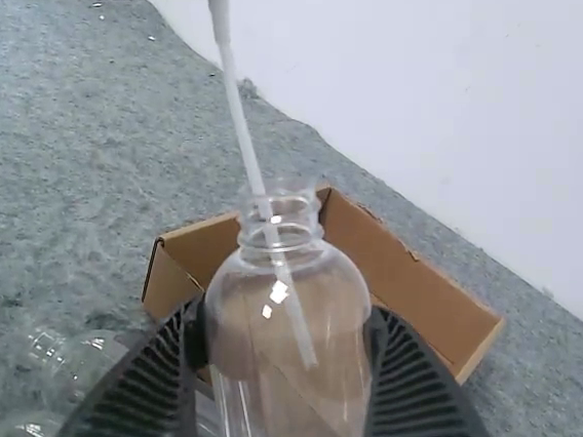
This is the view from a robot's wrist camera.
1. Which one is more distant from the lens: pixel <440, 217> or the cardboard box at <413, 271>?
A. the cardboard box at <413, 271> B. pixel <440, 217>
B
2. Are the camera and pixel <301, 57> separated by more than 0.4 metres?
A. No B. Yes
B
